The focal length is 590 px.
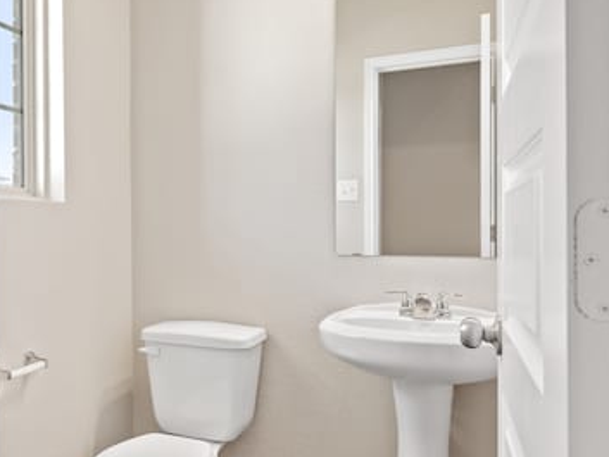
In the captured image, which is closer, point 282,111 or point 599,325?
point 599,325

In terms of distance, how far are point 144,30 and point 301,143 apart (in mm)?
806

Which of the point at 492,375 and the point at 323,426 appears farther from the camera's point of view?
the point at 323,426

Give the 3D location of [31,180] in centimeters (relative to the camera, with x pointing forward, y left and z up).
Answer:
(188, 92, 16)

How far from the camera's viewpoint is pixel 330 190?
206 centimetres

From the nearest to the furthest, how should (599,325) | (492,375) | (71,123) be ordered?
(599,325), (492,375), (71,123)

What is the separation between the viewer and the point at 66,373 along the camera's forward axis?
1.88 meters

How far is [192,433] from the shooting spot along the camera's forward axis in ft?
6.51

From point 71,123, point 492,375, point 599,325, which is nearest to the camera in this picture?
point 599,325

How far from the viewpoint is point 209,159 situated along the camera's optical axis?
7.17 ft

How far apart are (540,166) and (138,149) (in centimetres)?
184

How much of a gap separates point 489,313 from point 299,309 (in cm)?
60

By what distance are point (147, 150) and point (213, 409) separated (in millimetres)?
1023

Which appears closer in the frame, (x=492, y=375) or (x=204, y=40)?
(x=492, y=375)

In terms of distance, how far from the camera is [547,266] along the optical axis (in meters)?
0.65

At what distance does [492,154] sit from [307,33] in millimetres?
736

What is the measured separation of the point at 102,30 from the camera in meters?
2.11

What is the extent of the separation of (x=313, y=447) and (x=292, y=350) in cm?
34

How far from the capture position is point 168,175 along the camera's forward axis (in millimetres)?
2242

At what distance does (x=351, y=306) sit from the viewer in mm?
2023

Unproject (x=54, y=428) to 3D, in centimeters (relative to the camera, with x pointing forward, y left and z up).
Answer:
(181, 82, -66)

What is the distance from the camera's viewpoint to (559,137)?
0.57 metres

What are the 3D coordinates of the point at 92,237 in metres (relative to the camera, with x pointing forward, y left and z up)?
(2.03, 0.76, -0.03)
